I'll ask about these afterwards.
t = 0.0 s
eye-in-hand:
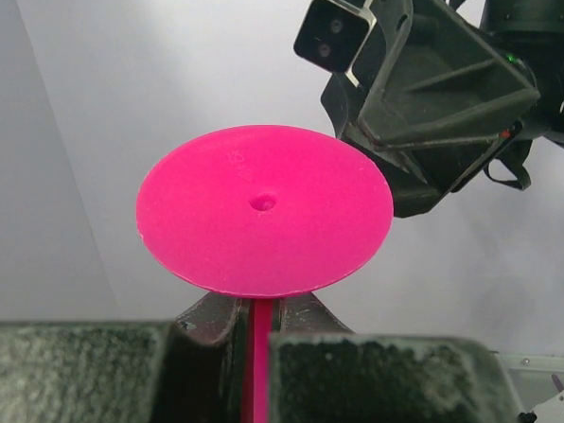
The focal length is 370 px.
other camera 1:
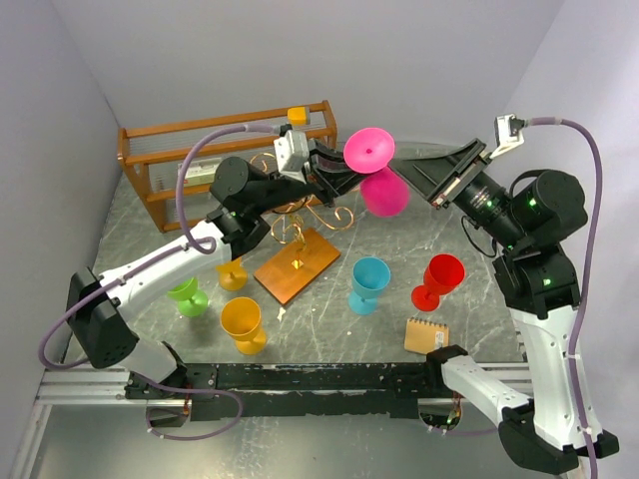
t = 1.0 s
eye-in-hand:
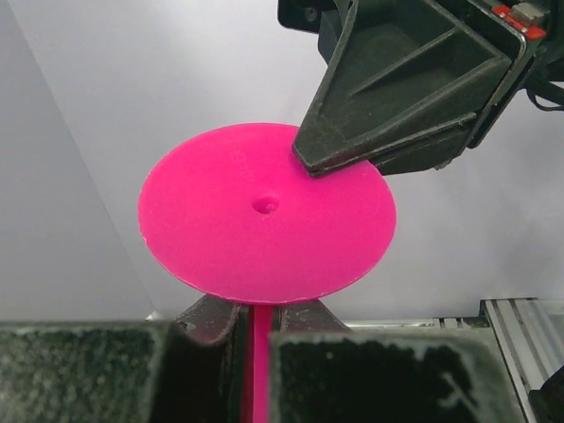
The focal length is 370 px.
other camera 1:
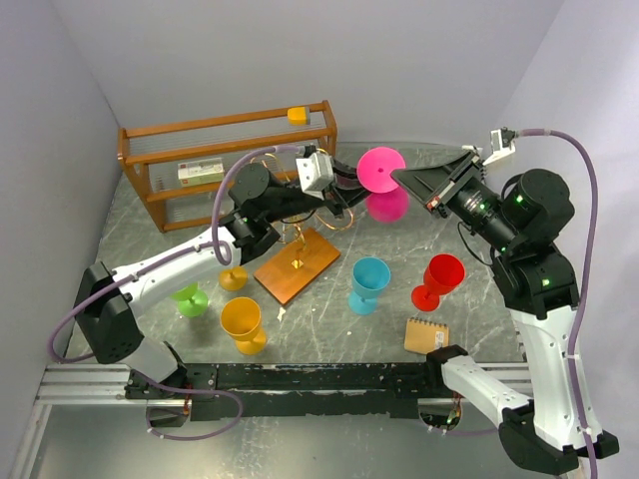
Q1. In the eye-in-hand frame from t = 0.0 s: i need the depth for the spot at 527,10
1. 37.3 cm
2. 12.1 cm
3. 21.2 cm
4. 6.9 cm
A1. 3. 21.2 cm

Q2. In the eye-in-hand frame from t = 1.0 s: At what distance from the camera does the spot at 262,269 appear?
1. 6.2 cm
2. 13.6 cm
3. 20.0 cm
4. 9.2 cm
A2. 4. 9.2 cm

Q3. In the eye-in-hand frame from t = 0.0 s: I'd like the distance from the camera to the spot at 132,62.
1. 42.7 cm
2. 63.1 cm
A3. 2. 63.1 cm

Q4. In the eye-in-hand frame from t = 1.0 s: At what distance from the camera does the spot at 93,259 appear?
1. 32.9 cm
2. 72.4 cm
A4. 2. 72.4 cm

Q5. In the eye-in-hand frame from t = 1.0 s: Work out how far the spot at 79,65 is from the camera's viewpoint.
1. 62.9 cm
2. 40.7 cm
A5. 1. 62.9 cm

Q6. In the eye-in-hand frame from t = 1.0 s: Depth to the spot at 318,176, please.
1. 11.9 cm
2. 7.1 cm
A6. 1. 11.9 cm

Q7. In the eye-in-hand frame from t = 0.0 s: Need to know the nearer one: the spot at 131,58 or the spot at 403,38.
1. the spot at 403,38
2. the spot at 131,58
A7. 1. the spot at 403,38

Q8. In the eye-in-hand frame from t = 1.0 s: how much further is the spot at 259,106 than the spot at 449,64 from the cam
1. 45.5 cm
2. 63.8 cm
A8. 1. 45.5 cm

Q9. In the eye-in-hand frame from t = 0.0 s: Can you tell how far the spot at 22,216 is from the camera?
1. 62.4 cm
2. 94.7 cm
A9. 1. 62.4 cm

